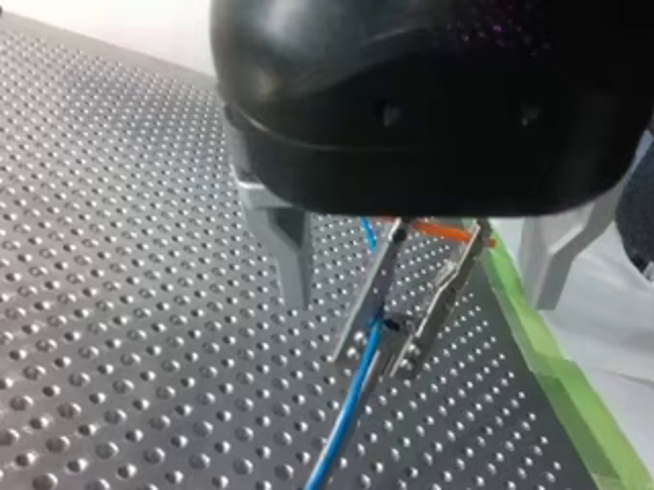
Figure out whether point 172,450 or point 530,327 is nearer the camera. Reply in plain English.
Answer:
For point 530,327 versus point 172,450, closer to the camera is point 172,450.
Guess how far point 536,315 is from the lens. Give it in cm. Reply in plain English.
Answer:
From where the picture was taken, point 536,315 is about 52.5 centimetres away.
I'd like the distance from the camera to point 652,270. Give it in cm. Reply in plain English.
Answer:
Point 652,270 has a depth from the camera of 81.5 centimetres.
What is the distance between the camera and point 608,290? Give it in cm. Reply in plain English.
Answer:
Point 608,290 sits 67.7 centimetres from the camera.
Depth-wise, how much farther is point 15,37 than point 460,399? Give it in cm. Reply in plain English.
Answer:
The depth gap between point 460,399 and the farther point 15,37 is 28.6 centimetres.
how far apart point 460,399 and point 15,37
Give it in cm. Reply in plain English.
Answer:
The vector from point 460,399 to point 15,37 has a length of 58.6 centimetres.
